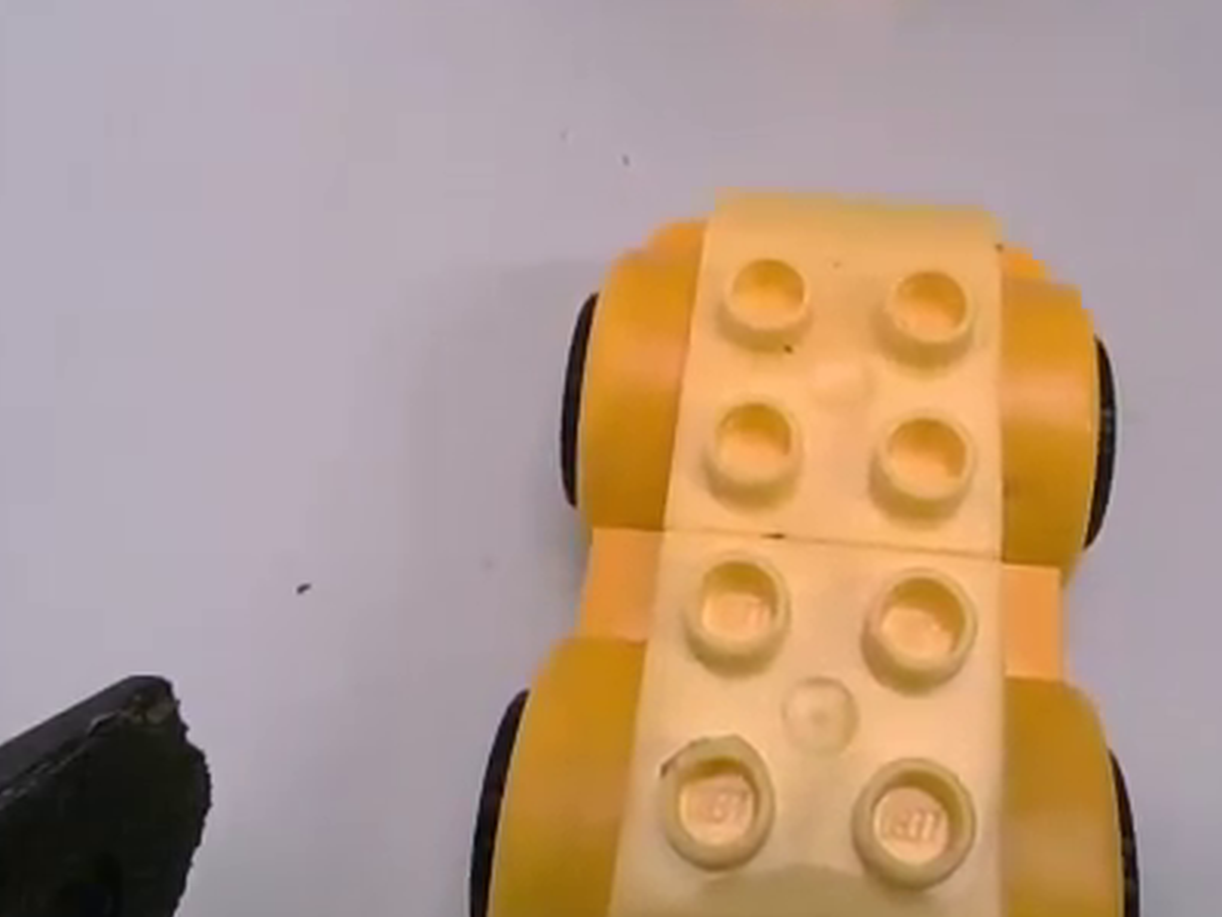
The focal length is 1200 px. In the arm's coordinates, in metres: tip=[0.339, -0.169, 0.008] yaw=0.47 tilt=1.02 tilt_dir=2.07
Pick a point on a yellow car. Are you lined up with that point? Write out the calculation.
Yellow car: pixel (817, 634)
Going straight down, the gripper lands at: (775, 768)
Offset right in the picture ≈ 0.004 m
Offset up in the picture ≈ 0.012 m
Picture right, in the arm's axes = (cos(yaw), sin(yaw)) = (cos(0.47), sin(0.47)) = (0.892, 0.453)
Picture up, in the arm's axes = (-sin(yaw), cos(yaw)) = (-0.453, 0.892)
Move = offset right × picture right + offset up × picture up = 0.004 × (0.892, 0.453) + 0.012 × (-0.453, 0.892) = (-0.002, 0.013) m
Target = tip + move = (0.339, -0.169) + (-0.002, 0.013) = (0.337, -0.156) m
Length of the move = √((-0.002)² + 0.013²) = 0.013 m
Lined up (within 0.02 m)? 0.013 < 0.02, so yes
